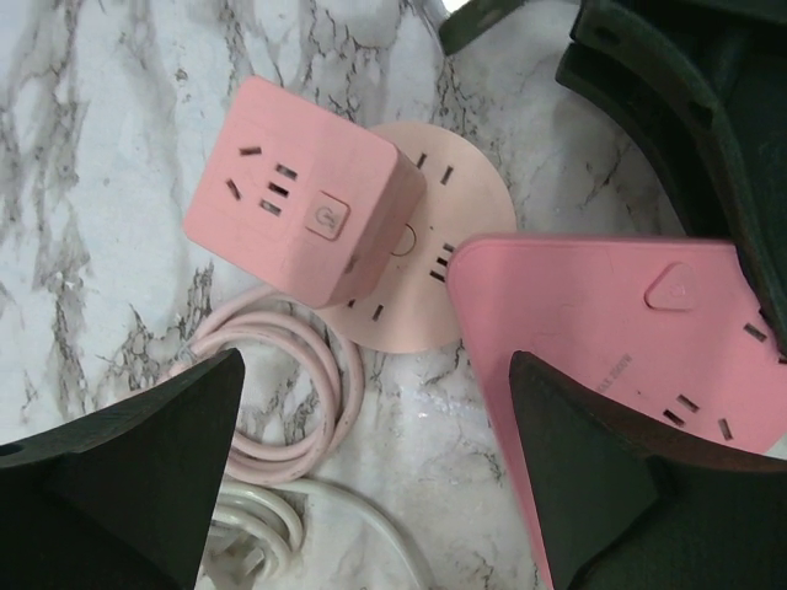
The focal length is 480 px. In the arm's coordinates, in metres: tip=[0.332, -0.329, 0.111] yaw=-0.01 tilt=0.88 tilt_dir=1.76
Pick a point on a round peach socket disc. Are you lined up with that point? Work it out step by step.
Round peach socket disc: pixel (408, 316)
Where the gripper would land if lowered straight down: (416, 340)
Error right in the picture ≈ -0.003 m
Error up in the picture ≈ 0.011 m
Picture right, in the arm's axes = (cos(yaw), sin(yaw)) = (cos(-0.01), sin(-0.01)) = (1.000, -0.010)
Picture up, in the arm's axes = (-sin(yaw), cos(yaw)) = (0.010, 1.000)
Move = error right * picture right + error up * picture up = -0.003 * (1.000, -0.010) + 0.011 * (0.010, 1.000) = (-0.003, 0.011) m
Target = tip + move = (0.332, -0.329) + (-0.003, 0.011) = (0.329, -0.318) m
Distance to move = sqrt((-0.003)^2 + 0.011^2) = 0.011 m
Lined up (within 0.02 m)? 0.011 < 0.02, so yes
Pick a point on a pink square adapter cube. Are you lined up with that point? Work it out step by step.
Pink square adapter cube: pixel (308, 197)
Where the gripper would land if lowered straight down: (416, 340)
Error right in the picture ≈ -0.024 m
Error up in the picture ≈ 0.053 m
Picture right, in the arm's axes = (cos(yaw), sin(yaw)) = (cos(-0.01), sin(-0.01)) = (1.000, -0.010)
Picture up, in the arm's axes = (-sin(yaw), cos(yaw)) = (0.010, 1.000)
Move = error right * picture right + error up * picture up = -0.024 * (1.000, -0.010) + 0.053 * (0.010, 1.000) = (-0.023, 0.053) m
Target = tip + move = (0.332, -0.329) + (-0.023, 0.053) = (0.309, -0.276) m
Distance to move = sqrt((-0.023)^2 + 0.053^2) = 0.058 m
Lined up (within 0.02 m)? 0.058 >= 0.02, so no
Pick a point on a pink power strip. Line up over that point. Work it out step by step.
Pink power strip: pixel (654, 322)
Where the gripper would land if lowered straight down: (416, 340)
Error right in the picture ≈ 0.085 m
Error up in the picture ≈ 0.012 m
Picture right, in the arm's axes = (cos(yaw), sin(yaw)) = (cos(-0.01), sin(-0.01)) = (1.000, -0.010)
Picture up, in the arm's axes = (-sin(yaw), cos(yaw)) = (0.010, 1.000)
Move = error right * picture right + error up * picture up = 0.085 * (1.000, -0.010) + 0.012 * (0.010, 1.000) = (0.085, 0.011) m
Target = tip + move = (0.332, -0.329) + (0.085, 0.011) = (0.417, -0.318) m
Distance to move = sqrt(0.085^2 + 0.011^2) = 0.086 m
Lined up already (within 0.02 m)? 0.086 >= 0.02, so no
